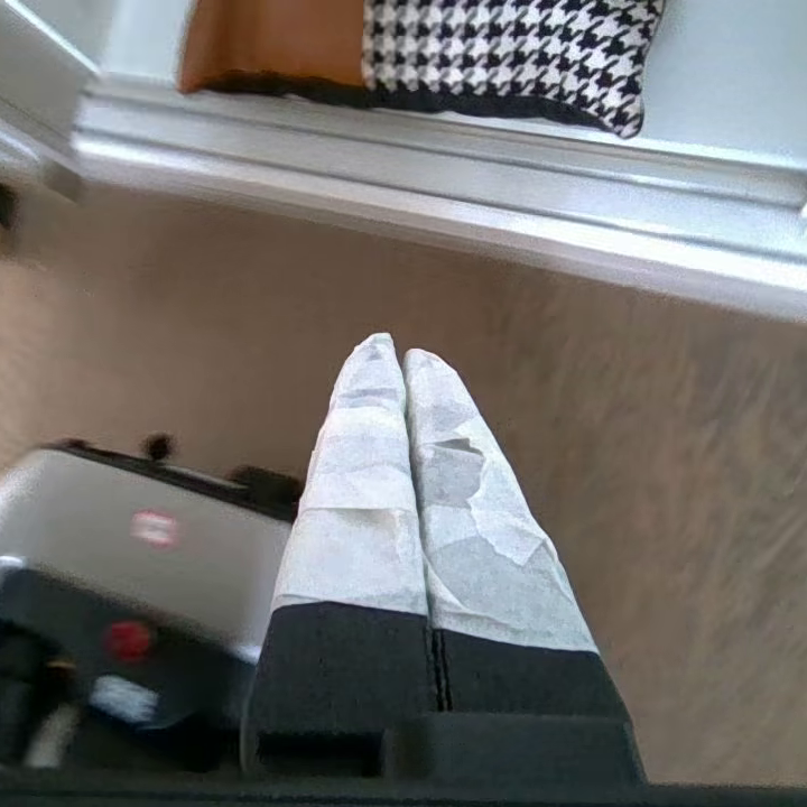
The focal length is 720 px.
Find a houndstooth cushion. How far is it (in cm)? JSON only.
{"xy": [479, 57], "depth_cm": 56.8}
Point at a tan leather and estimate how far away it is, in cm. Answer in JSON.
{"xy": [285, 37], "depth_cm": 63.3}
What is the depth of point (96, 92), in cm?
82.4
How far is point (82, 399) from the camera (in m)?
0.885
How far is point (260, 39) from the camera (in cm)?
64.3
